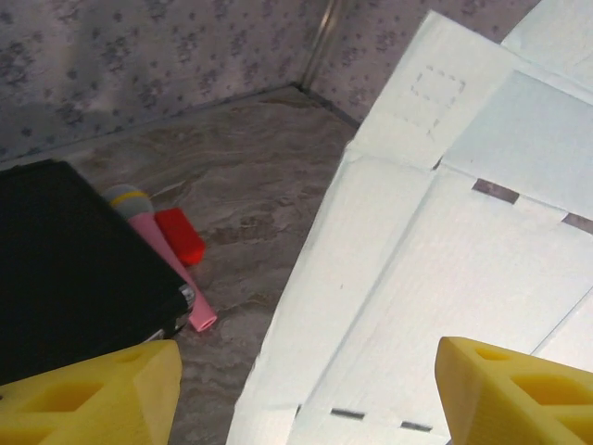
Q1. does the paper box @ (x=417, y=278) sit further than 4 in away from the lens
A1. Yep.

Q2. How much farther away does point (x=363, y=88) sit than point (x=199, y=243)?
A2. It's 17.1 in deeper.

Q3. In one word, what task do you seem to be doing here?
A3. Unclear

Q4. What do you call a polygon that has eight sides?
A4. An octagon

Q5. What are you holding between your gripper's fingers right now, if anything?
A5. Nothing visible

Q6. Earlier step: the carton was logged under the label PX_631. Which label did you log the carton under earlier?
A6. The carton was logged under the label PX_631.

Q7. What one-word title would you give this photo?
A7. Tabletop

